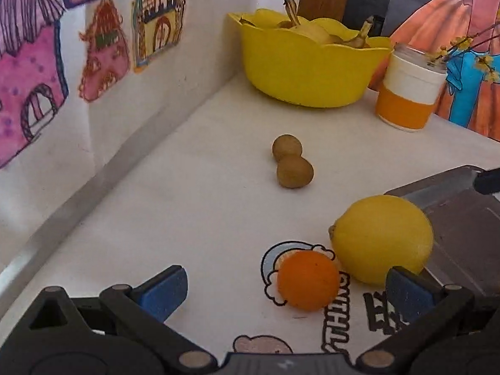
For the orange-and-white cup @ (411, 86) and the large yellow speckled fruit @ (383, 232), which is farther from the camera? I think the orange-and-white cup.
I'm about to grab the small orange @ (308, 278). How wide is it in centimetres? Roughly is fine. 3 centimeters
How far does the yellow bowl @ (287, 65) lie from the point of view of this shot in centimetres? Roughly is fine. I'd say 32 centimeters.
